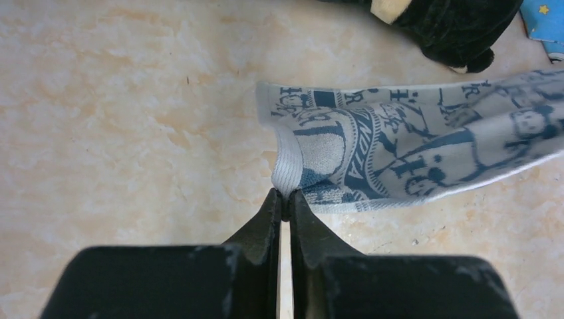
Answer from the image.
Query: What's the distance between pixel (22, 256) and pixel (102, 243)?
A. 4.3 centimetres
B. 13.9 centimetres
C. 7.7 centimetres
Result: C
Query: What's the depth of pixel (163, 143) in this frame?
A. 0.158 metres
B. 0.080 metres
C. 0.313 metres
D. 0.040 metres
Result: C
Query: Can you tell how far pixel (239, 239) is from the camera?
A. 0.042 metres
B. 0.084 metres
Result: B
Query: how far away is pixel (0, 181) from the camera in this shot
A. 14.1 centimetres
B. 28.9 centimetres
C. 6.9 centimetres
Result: B
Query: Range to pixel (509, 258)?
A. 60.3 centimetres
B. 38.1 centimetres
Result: B
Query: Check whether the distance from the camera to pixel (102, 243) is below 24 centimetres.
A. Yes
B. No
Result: B
